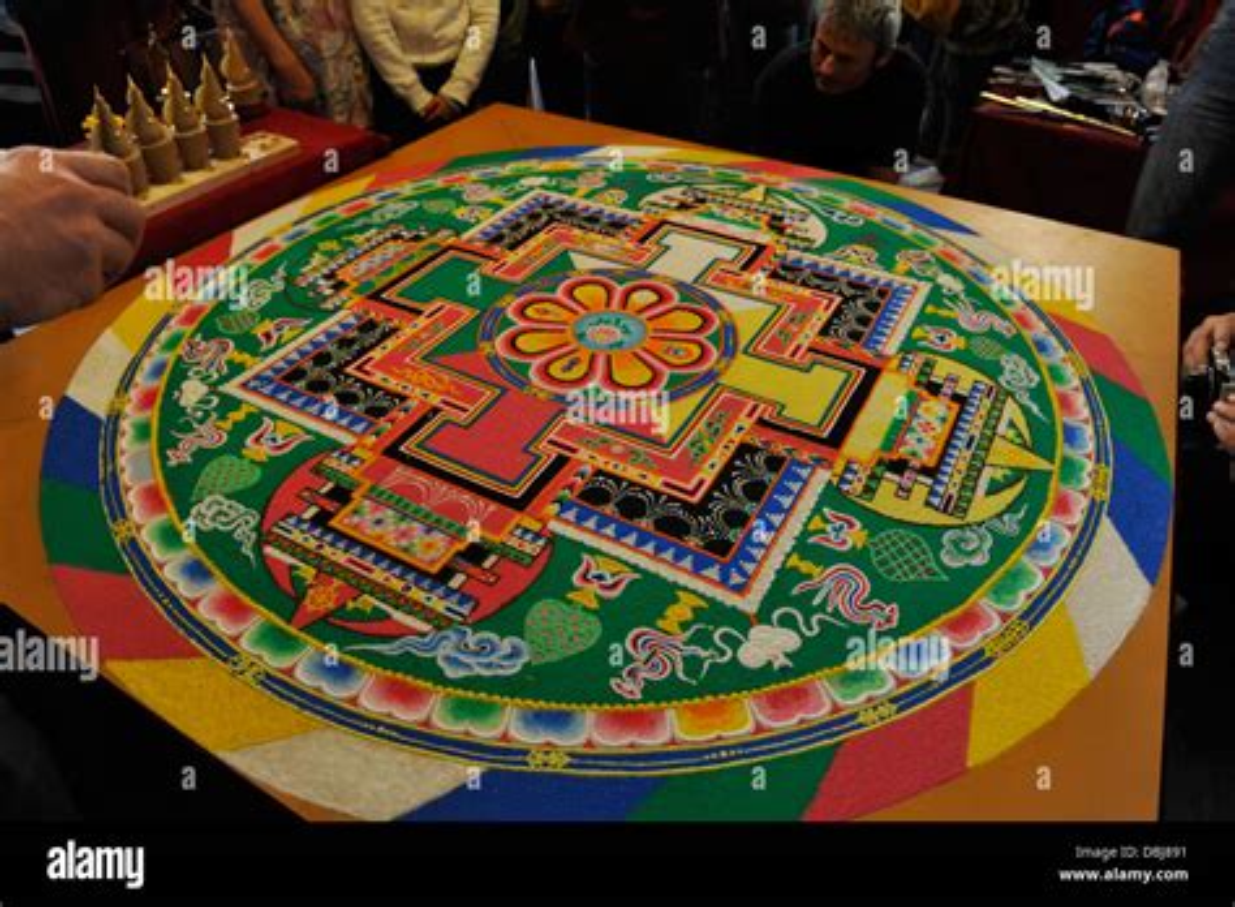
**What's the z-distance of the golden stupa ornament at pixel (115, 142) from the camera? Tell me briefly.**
It's about 2.01m away.

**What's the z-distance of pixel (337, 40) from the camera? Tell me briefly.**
It's about 2.56m away.

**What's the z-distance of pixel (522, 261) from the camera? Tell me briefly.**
It's about 1.93m away.

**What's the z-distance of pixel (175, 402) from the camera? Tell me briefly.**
It's about 1.68m away.

